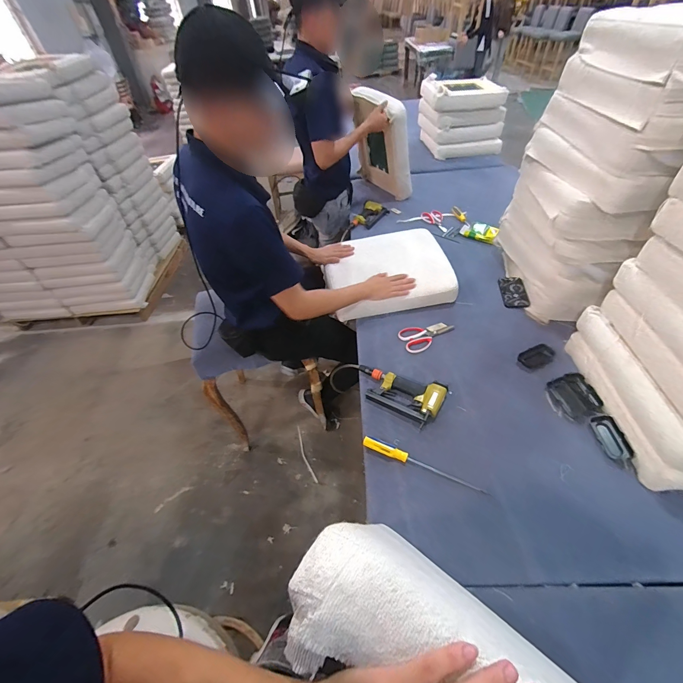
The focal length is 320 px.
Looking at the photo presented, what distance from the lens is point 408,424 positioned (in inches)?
34.50

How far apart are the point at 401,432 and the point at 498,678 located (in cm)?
62.5

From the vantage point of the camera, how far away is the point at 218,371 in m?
1.26

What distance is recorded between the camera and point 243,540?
4.896 feet

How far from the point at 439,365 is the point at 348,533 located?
2.572 ft

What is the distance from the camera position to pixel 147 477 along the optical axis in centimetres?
171.5

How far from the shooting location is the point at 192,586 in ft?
4.67

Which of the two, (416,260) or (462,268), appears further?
(462,268)

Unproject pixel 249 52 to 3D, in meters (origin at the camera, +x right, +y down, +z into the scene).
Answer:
(-0.198, -0.622, 0.688)

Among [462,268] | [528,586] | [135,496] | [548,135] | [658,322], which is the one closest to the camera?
[528,586]

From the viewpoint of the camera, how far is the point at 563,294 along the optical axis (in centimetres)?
104.7

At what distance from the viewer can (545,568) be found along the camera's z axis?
26.01 inches

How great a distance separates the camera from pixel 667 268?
0.69 metres

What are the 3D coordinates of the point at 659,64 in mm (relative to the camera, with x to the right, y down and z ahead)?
(660, -576, 663)

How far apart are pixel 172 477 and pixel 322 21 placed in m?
2.23

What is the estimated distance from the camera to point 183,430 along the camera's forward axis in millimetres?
1883

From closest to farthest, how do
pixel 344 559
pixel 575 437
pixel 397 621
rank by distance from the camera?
pixel 397 621 → pixel 344 559 → pixel 575 437

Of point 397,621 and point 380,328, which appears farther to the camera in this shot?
point 380,328

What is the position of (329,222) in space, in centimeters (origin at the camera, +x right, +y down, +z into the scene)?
(-6.9, -66.9, 179.1)

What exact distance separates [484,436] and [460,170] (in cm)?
196.9

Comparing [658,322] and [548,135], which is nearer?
[658,322]

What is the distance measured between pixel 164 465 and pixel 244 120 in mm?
1736

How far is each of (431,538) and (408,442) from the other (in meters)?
0.22
